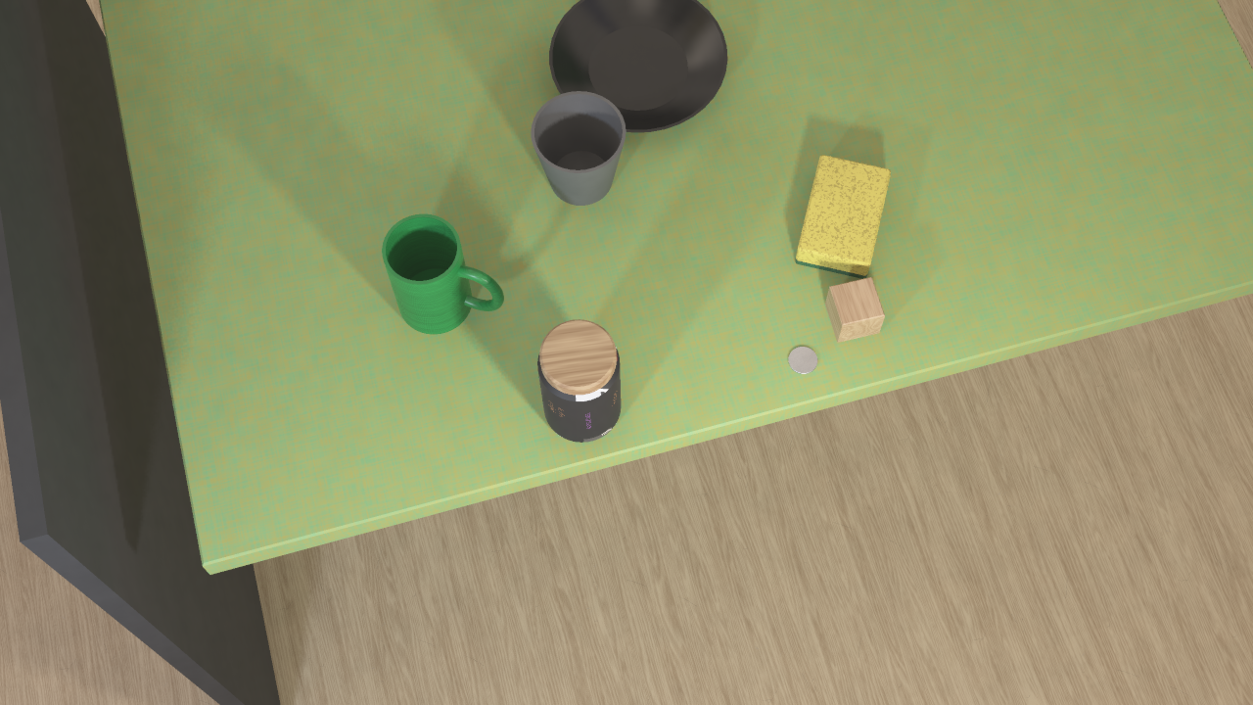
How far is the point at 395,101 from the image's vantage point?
1.502 meters

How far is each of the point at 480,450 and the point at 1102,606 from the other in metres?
0.985

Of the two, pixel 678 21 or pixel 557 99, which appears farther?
pixel 678 21

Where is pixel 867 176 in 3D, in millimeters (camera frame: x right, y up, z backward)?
(216, 157, -1434)

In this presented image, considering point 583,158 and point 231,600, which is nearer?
point 583,158

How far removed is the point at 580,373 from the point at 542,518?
81.2 centimetres

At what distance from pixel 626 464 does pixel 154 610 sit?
2.572 ft

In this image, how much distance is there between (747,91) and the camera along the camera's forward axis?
1504mm

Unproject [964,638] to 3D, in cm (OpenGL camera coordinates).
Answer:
(41.8, -35.4, -198.2)

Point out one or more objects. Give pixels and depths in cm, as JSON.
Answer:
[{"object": "mug", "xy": [427, 259], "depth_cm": 141.1}, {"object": "cup", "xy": [579, 145], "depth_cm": 146.8}]

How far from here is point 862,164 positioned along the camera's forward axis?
143.9cm

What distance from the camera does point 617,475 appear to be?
2069mm

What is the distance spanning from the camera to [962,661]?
6.465 feet

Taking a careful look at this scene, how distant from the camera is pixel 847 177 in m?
1.434

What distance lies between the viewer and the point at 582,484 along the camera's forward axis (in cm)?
206.4

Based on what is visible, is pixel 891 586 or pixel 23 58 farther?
pixel 891 586

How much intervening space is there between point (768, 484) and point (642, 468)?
164 mm

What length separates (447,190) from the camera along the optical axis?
146.4cm
